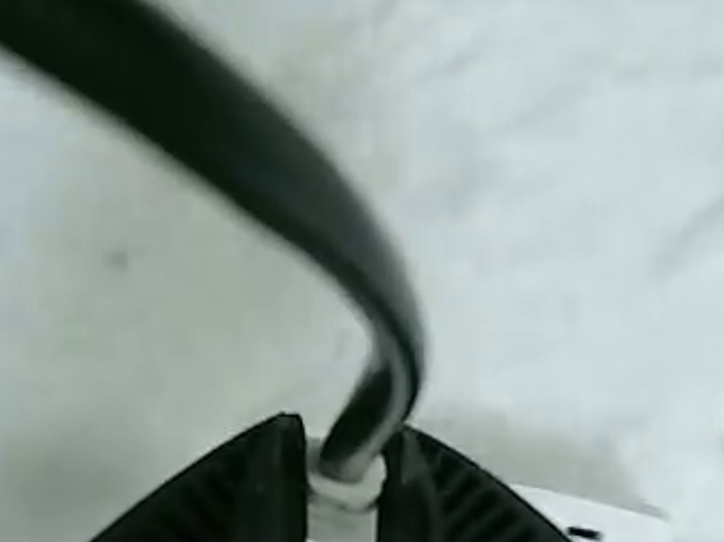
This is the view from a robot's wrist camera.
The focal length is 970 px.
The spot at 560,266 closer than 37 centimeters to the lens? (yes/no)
Yes
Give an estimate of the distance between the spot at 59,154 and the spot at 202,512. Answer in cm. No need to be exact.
Approximately 12 centimeters
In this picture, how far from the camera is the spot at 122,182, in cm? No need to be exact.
Approximately 21 centimeters
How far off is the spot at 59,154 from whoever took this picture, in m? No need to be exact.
Approximately 0.21 meters
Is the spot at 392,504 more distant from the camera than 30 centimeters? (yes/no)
No
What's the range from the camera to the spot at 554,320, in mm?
Approximately 207 millimeters
